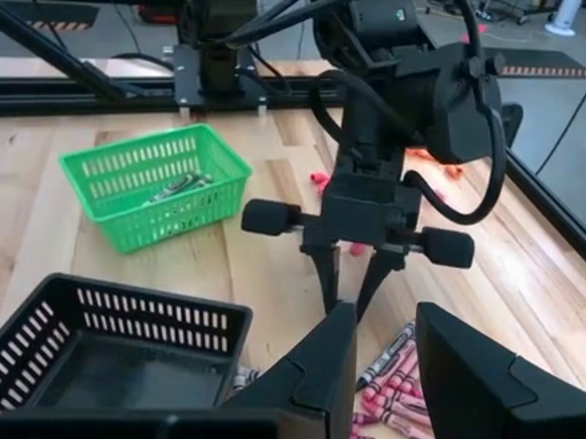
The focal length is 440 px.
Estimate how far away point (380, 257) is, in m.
0.347
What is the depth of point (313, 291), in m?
0.409
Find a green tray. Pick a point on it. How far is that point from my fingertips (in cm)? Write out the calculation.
Where the fingertips would meet: at (393, 318), depth ≈ 10.9 cm
Green tray: at (118, 173), depth ≈ 45.5 cm
Forward = object depth - fingertip depth = 45.5 - 10.9 = 34.6 cm
Right of the fingertips ≈ -25.6 cm
Down from the fingertips ≈ -9.4 cm
Straight-line distance = sqrt(forward^2 + right^2 + down^2) = sqrt(34.6^2 + (-25.6)^2 + (-9.4)^2) = 44.1 cm
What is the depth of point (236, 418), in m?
0.035
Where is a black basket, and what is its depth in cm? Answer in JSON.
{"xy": [103, 345], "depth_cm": 33.8}
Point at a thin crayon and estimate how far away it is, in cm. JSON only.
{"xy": [368, 375], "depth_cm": 34.7}
